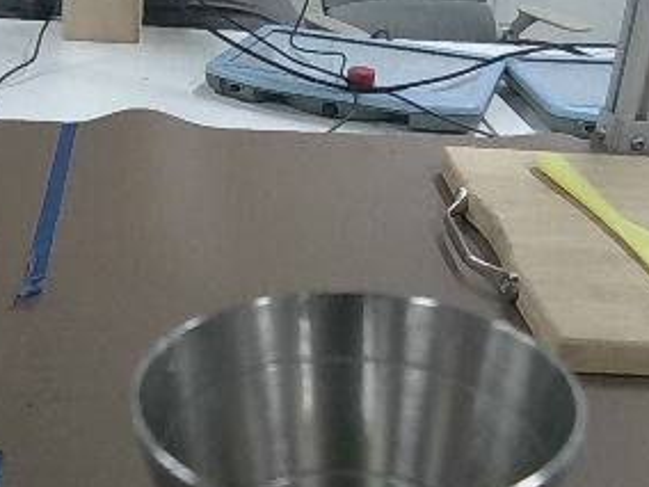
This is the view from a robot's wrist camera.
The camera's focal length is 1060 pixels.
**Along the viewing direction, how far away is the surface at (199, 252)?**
Looks like 54.2 cm.

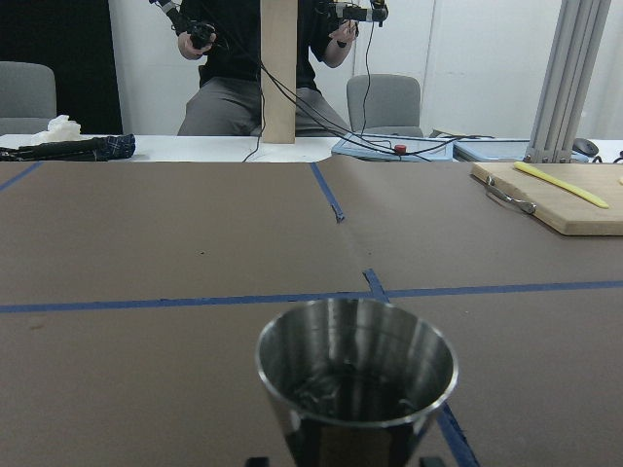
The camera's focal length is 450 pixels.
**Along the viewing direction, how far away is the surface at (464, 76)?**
Looks like 261.9 cm.

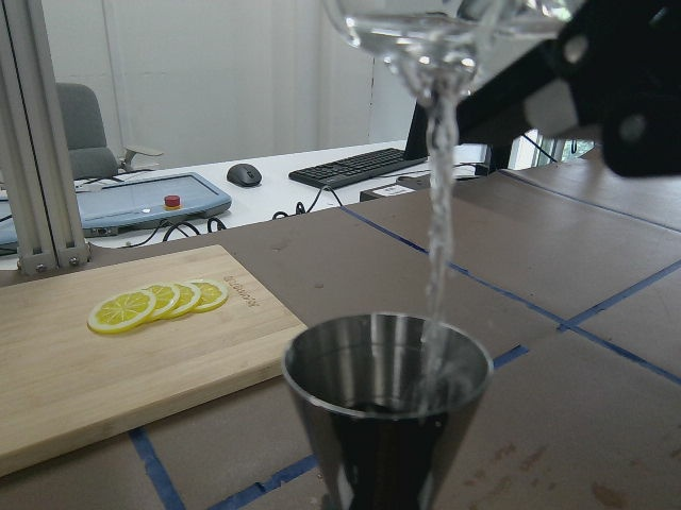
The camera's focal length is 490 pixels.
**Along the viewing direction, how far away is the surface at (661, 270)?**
Looks like 62.7 cm.

